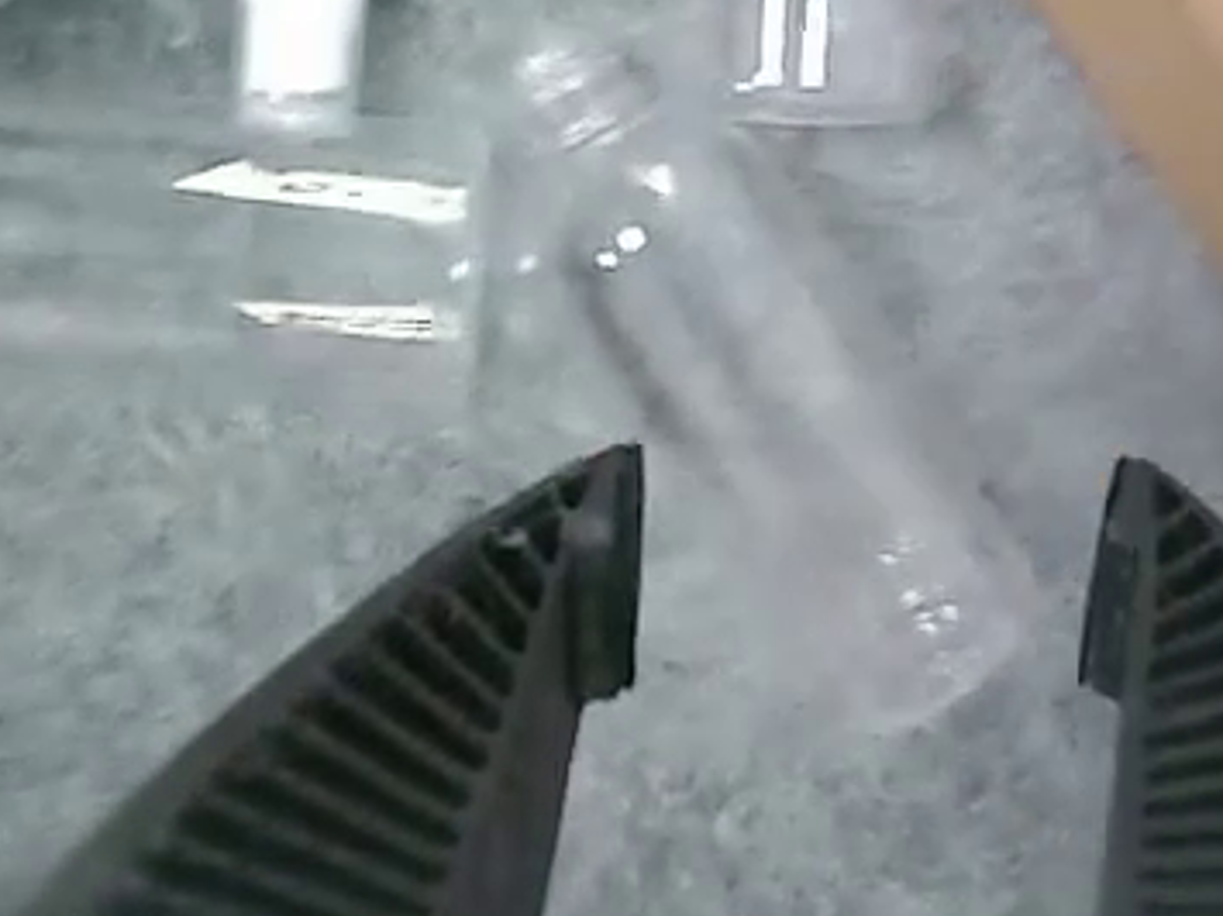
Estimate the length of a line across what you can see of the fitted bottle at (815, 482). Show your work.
Actual size ≈ 12.7 cm
Opposite edges: (601, 53), (932, 715)
Size in pixels = √((932 − 601)² + (715 − 53)²) = 740 px
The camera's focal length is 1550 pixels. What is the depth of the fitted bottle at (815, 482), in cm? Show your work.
Distance = focal length × actual size / size in pixels = 1550 × 12.7 / 740 = 26.6 cm
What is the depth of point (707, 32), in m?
0.26
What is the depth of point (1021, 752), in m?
0.27
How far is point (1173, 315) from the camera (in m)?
0.28
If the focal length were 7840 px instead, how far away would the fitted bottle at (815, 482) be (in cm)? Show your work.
Distance = focal length × actual size / size in pixels = 7840 × 12.7 / 740 = 134.6 cm
